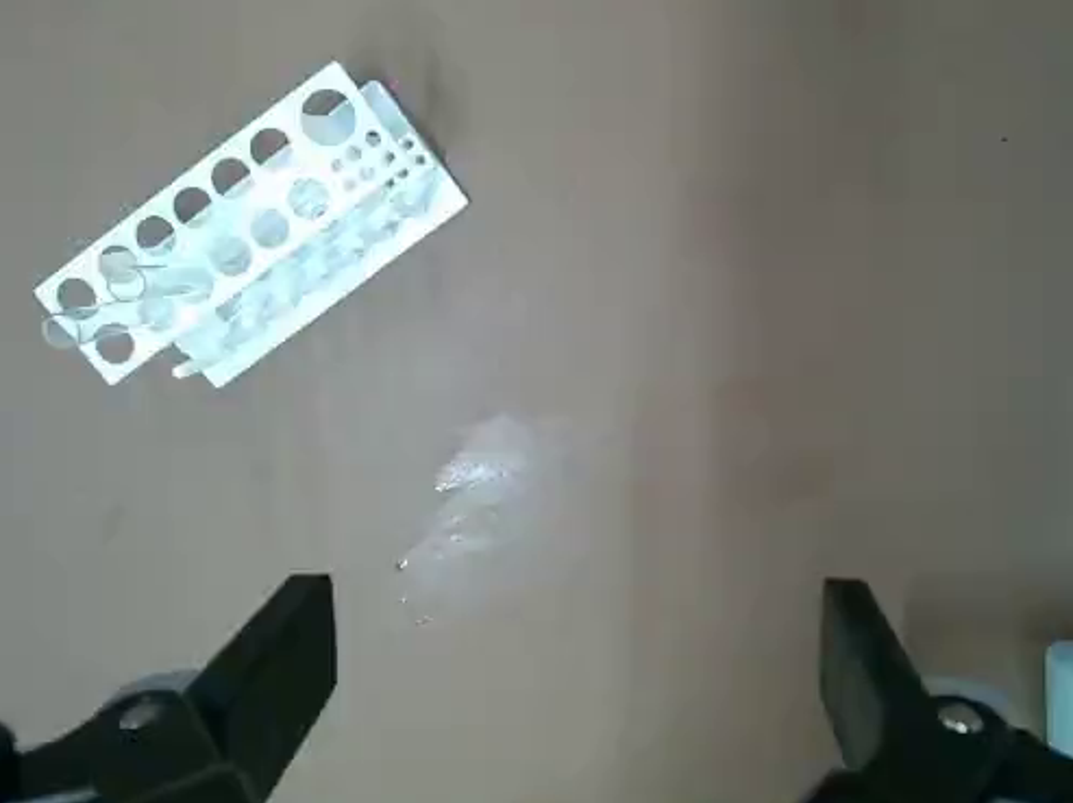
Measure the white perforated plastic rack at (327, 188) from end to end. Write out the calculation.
Real size ≈ 23.6 cm
Endpoints: (91, 362), (409, 126)
Apparent size = √((409 - 91)² + (362 - 126)²) = 396 px
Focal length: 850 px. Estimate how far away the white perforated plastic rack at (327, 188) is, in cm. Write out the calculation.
Distance = focal length × real size / apparent size = 850 × 23.6 / 396 = 50.7 cm
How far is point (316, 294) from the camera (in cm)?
57.5
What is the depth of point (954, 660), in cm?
63.3
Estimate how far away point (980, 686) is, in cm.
63.7
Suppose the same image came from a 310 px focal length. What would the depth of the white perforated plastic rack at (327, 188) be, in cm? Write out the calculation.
Distance = focal length × real size / apparent size = 310 × 23.6 / 396 = 18.5 cm
